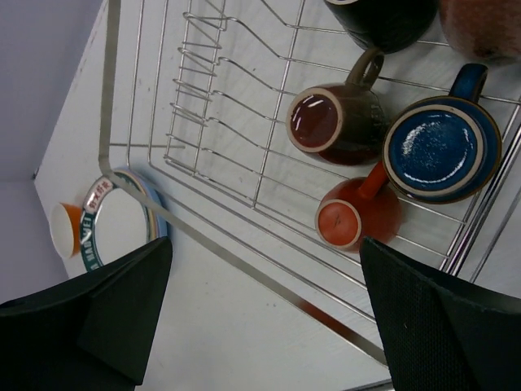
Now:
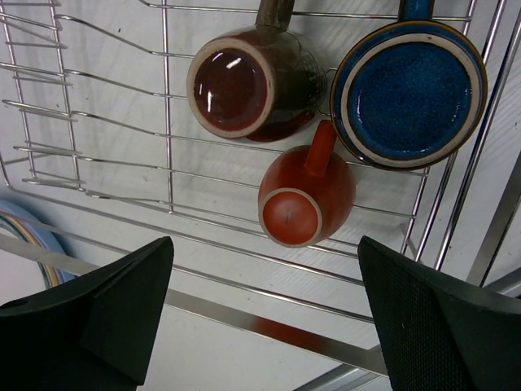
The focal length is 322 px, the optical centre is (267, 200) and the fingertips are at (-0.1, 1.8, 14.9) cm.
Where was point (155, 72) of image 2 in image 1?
[270, 102]
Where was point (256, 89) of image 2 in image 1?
[330, 122]
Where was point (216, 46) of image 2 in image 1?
[311, 91]
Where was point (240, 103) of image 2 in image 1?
[317, 129]
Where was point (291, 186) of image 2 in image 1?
[344, 199]
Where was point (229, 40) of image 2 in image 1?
[321, 89]
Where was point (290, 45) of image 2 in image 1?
[367, 99]
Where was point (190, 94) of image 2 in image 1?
[288, 119]
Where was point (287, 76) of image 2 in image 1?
[355, 119]
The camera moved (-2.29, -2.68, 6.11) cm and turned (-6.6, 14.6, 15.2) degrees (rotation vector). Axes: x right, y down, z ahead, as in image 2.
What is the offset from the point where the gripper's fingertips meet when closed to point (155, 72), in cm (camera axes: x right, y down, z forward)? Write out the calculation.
In image 1: (270, 102)
Lens distortion: small
Corrected for the turn = (270, 102) rotated by (6.6, -14.6, -15.2) degrees = (152, 69)
Shift in x = 152 - 155 = -3 px, too small to triangulate
Depth ≈ 27.0 cm
Right of the camera ≈ -9.5 cm
Down from the camera ≈ -10.9 cm
Offset = (right, down, depth) - fingertips = (-9.5, -10.9, 27.0) - (-0.1, 1.8, 14.9) = (-9.4, -12.7, 12.1) cm
Is that point where the fingertips would close? no
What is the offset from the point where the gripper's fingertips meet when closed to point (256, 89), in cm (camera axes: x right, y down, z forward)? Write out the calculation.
In image 1: (330, 122)
Lens distortion: small
Corrected for the turn = (330, 122) rotated by (6.6, -14.6, -15.2) degrees = (221, 79)
Shift in x = 221 - 256 = -35 px
Pixels from centre = 221 - 267 = -46 px
Depth = (focal length · move right - pixels from centre · move ahead) / shift = (322 · (-2.29) - (-46) · 6.11) / (-35) = (-737.38 - (-281.06)) / (-35) = -456.32 / (-35) = 13.0 cm
Right of the camera = (x - centre x) · depth / focal length = (256 - 267) · 13.0 / 322 = -0.4 cm
Down from the camera = (y - centre y) · depth / focal length = (89 - 200) · 13.0 / 322 = -4.5 cm
Offset = (right, down, depth) - fingertips = (-0.4, -4.5, 13.0) - (-0.1, 1.8, 14.9) = (-0.3, -6.3, -1.9) cm
Is that point where the fingertips would close? no
